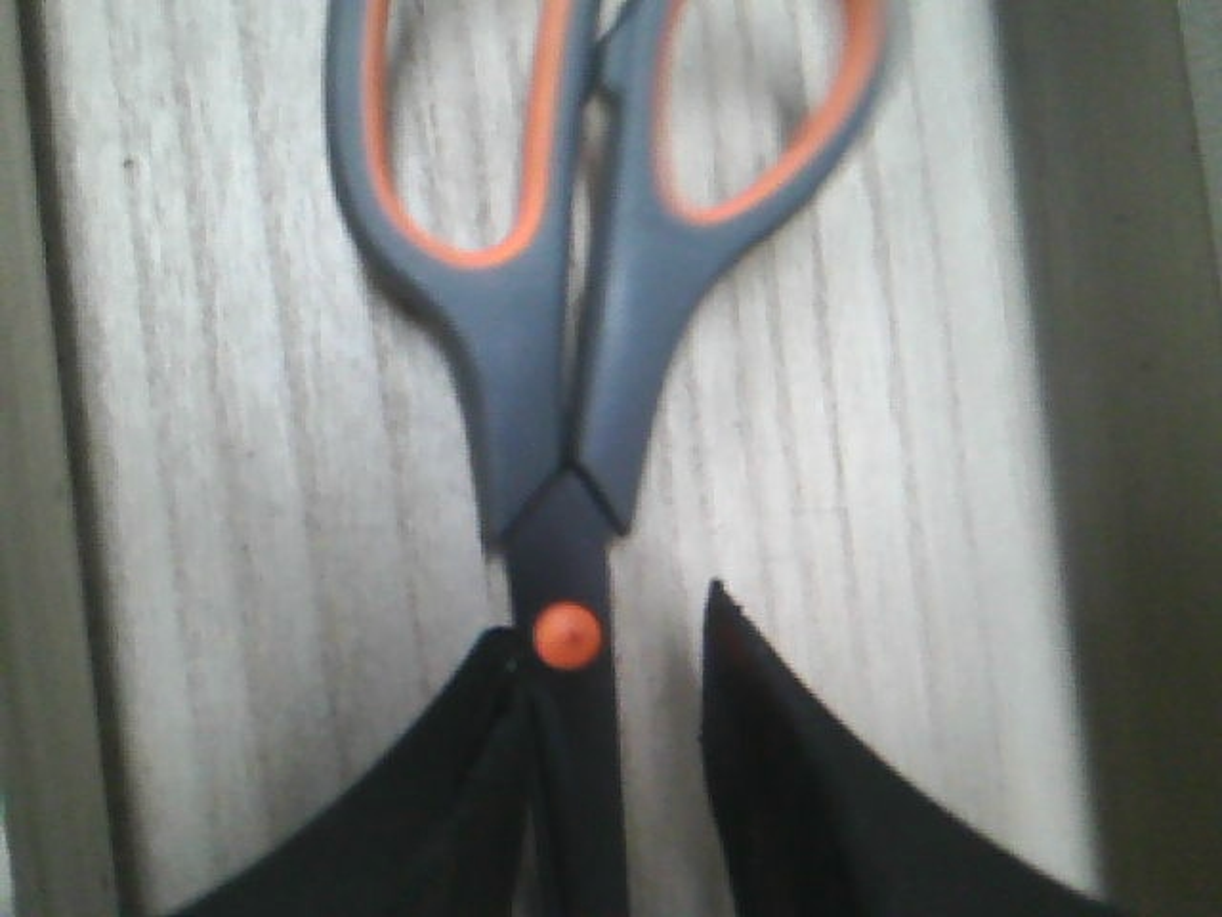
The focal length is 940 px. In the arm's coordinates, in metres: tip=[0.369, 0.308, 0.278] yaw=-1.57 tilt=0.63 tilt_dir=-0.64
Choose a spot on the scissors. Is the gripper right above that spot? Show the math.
Scissors: at (516, 354)
Spot straight below the gripper: (552, 672)
Error right in the image ≈ -0.006 m
Error up in the image ≈ 0.049 m
Image right, in the arm's axes = (cos(yaw), sin(yaw)) = (cos(-1.57), sin(-1.57)) = (0.001, -1.000)
Image up, in the arm's axes = (-sin(yaw), cos(yaw)) = (1.000, 0.001)
Move = error right × image right + error up × image up = -0.006 × (0.001, -1.000) + 0.049 × (1.000, 0.001) = (0.049, 0.006) m
Target = tip + move = (0.369, 0.308) + (0.049, 0.006) = (0.418, 0.314) m
Distance to move = √(0.049² + 0.006²) = 0.049 m
Lined up (within 0.02 m)? 0.049 ≥ 0.02, so no
